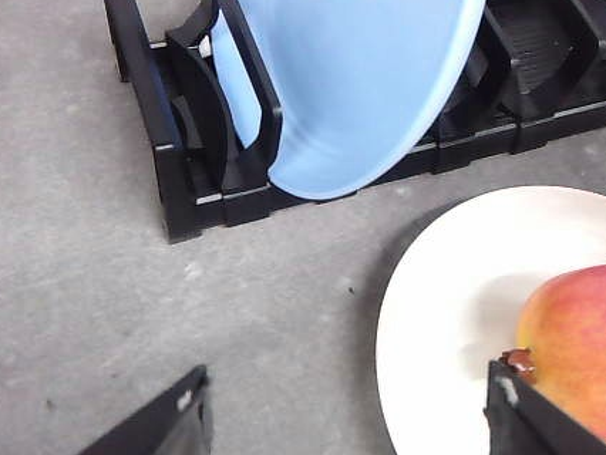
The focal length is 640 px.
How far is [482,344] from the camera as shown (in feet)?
1.053

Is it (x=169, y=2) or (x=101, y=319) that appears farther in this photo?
(x=169, y=2)

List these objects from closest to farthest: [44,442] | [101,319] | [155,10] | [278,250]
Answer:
[44,442] < [101,319] < [278,250] < [155,10]

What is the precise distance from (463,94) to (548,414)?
0.940 ft

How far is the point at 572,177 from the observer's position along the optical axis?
38.1 cm

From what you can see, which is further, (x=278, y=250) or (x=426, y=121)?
(x=278, y=250)

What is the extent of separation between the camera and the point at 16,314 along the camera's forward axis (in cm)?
30.8

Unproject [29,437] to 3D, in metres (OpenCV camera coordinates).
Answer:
(-0.115, 0.089, 0.283)

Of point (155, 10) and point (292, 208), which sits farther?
point (155, 10)

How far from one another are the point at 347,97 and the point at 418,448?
0.166 m

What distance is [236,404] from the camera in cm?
29.9

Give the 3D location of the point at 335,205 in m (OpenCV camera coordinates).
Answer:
(0.018, -0.012, 0.356)

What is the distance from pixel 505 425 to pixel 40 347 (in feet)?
0.816

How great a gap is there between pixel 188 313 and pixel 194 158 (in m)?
0.082

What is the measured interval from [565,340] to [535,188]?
0.106m

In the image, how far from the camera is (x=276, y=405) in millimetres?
300

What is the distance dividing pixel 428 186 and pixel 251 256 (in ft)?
0.366

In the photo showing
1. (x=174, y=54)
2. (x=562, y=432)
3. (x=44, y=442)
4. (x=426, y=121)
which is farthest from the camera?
(x=174, y=54)

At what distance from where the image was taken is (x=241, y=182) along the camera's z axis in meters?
0.324

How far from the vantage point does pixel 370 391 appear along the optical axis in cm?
30.8

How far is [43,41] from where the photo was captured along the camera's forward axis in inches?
15.23

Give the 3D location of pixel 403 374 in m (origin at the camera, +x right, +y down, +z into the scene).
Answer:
(0.047, 0.069, 0.298)

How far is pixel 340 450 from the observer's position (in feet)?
0.963
